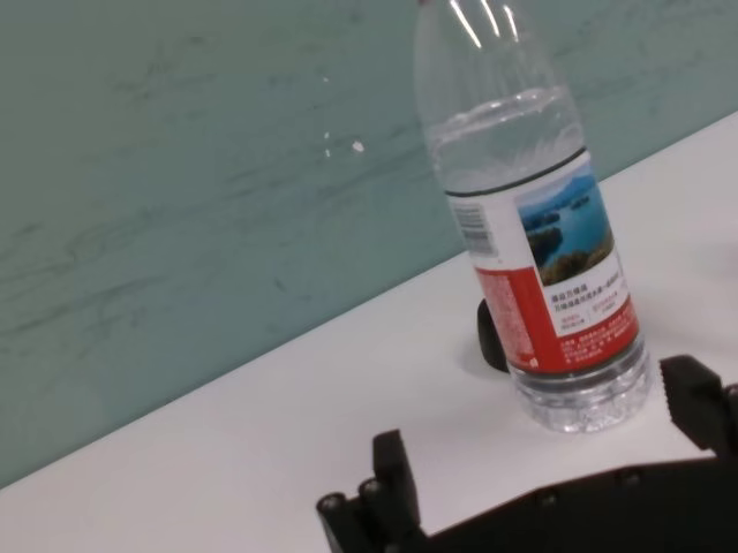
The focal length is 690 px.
Find a bottle. Give the pixel, then the depth in metres.
Answer: <531, 229>, 0.281 m
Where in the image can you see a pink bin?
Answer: I can't spot any pink bin.
